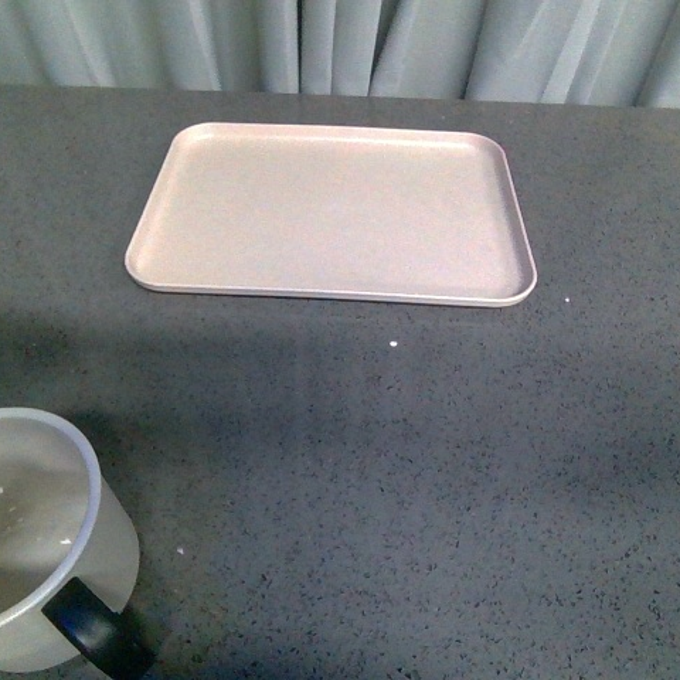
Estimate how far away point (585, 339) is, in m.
0.394
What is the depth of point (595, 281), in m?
0.432
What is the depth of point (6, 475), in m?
0.259
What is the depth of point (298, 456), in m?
0.331
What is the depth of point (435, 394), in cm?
36.3
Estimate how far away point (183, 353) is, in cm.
38.2
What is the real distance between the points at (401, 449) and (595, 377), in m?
0.148
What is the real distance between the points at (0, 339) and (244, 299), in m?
0.173
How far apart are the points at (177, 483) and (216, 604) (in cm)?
7.1
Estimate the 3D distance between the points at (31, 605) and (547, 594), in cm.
24.1
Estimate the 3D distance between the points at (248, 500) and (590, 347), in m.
0.257
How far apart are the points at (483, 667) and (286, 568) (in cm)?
10.6
